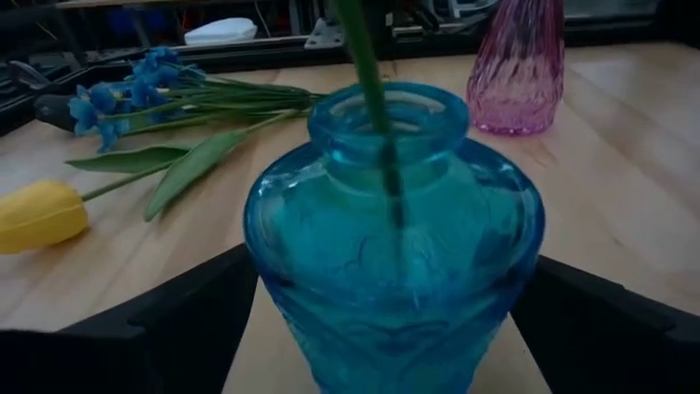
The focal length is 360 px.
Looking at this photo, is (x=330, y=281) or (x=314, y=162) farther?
(x=314, y=162)

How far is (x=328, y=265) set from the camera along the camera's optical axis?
78mm

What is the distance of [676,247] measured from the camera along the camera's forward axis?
0.164 meters

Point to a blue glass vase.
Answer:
(394, 252)

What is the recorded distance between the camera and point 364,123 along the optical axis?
0.088 meters

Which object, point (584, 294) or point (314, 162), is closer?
point (584, 294)

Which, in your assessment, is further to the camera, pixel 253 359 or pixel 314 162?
pixel 253 359

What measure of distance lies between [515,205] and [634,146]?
0.219 meters

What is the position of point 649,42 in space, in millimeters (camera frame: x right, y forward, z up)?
(352, 416, 187)

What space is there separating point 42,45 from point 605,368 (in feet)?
13.246

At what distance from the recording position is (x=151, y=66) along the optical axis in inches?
11.92

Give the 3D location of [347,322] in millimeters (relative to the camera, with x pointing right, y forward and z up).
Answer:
(-1, 77, -27)

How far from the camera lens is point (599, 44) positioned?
0.423 m

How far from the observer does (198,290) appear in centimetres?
7.2

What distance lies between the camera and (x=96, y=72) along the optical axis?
0.456m

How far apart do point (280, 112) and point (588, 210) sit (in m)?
0.249

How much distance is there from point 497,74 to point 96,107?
0.310 meters

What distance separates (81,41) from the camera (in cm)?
311.2
